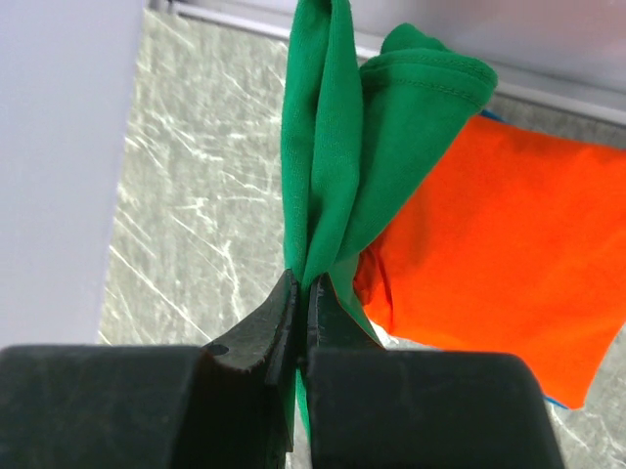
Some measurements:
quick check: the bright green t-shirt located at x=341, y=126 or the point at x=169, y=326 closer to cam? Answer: The bright green t-shirt located at x=341, y=126 is closer.
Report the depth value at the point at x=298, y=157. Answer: The point at x=298, y=157 sits about 13.1 cm away.
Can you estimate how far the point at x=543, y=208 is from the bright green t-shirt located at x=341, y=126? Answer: My estimate is 24.0 cm.
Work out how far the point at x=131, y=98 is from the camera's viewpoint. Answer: Approximately 50.1 cm.
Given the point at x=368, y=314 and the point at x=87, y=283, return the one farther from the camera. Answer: The point at x=87, y=283 lies farther out.
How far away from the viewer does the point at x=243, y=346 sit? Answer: That's 7.8 cm.
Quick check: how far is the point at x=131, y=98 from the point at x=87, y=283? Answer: Best guess: 27.5 cm.
